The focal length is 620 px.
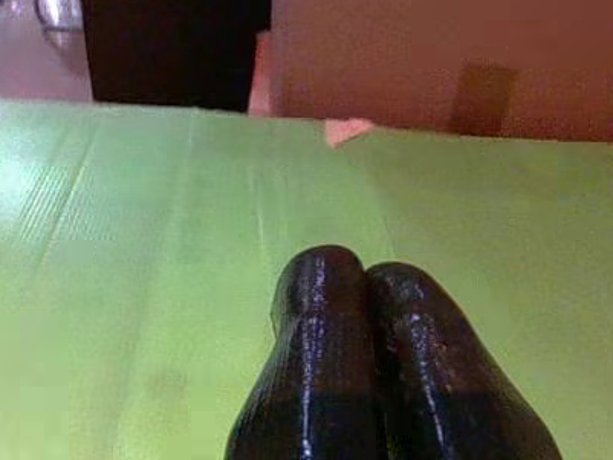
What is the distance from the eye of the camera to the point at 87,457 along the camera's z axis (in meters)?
0.238

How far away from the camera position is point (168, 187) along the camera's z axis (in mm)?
392

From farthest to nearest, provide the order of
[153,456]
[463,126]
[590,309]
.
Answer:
[463,126], [590,309], [153,456]

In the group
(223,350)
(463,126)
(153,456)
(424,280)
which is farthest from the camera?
(463,126)

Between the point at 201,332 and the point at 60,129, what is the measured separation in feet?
0.723

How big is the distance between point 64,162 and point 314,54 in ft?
0.669

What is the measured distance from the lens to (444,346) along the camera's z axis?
0.070 meters

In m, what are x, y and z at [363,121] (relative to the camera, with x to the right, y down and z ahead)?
(0.045, -0.086, 0.492)

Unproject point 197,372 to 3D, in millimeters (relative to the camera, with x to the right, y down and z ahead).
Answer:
(-48, 64, 277)

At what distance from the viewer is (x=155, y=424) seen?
253 millimetres

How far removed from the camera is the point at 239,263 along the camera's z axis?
34.0 centimetres

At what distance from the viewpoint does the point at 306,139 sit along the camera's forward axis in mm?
461

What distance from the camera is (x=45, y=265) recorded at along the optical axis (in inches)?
12.70

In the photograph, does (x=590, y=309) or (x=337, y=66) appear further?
(x=337, y=66)

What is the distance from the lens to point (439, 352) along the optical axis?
0.069 m

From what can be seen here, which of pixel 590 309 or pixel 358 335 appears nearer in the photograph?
pixel 358 335

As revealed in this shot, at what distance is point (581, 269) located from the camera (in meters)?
0.379

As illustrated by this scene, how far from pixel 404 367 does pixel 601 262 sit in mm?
363

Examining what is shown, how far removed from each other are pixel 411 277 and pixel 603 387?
10.33 inches

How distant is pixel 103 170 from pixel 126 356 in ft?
0.527

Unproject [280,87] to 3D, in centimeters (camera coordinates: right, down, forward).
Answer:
(-2.1, -11.5, 50.5)
